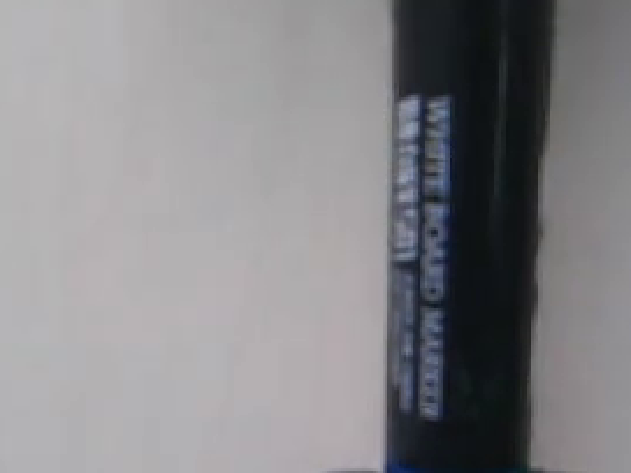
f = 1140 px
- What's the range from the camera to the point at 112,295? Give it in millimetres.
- Approx. 146 millimetres.
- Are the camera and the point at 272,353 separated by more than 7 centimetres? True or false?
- True.
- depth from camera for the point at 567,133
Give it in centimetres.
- Approx. 13 centimetres.
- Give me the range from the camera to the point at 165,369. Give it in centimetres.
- Approx. 15 centimetres.
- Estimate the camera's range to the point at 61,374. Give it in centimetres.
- Approx. 15 centimetres.
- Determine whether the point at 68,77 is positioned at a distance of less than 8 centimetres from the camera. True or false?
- False.
